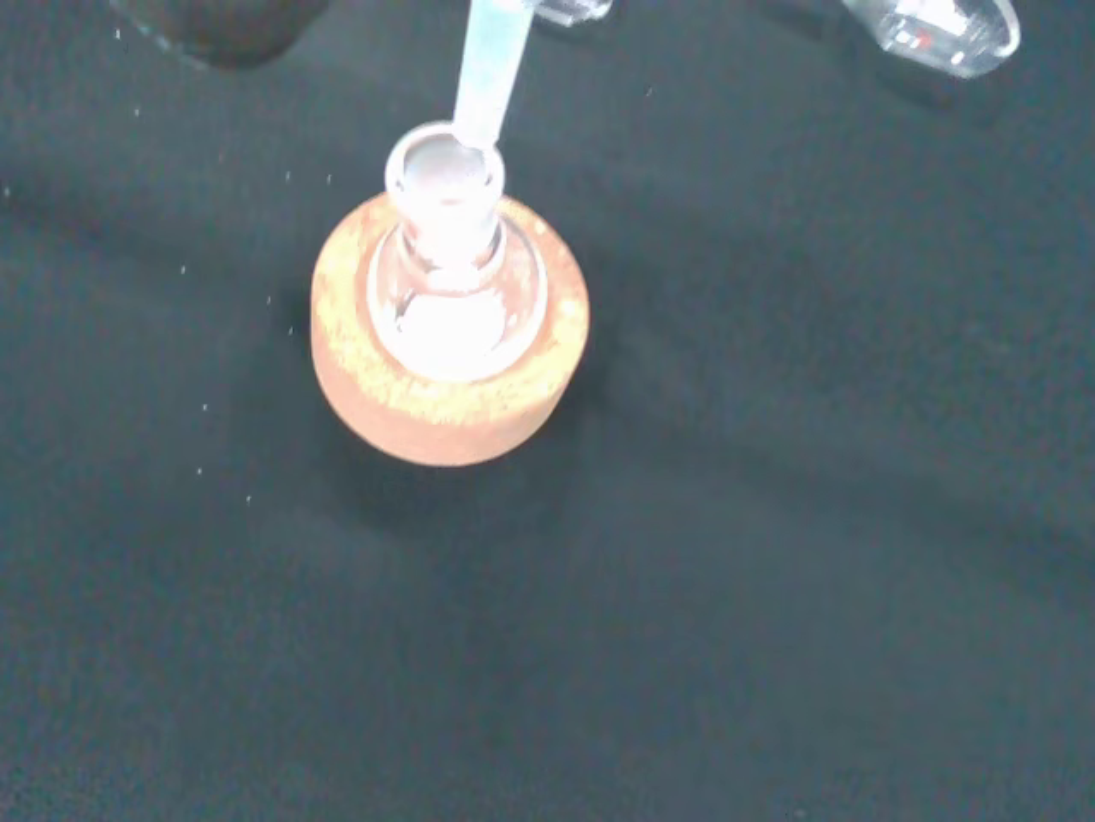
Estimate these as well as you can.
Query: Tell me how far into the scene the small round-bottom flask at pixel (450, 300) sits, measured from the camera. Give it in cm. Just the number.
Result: 28.0
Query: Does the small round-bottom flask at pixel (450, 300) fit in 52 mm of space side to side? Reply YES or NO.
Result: NO.
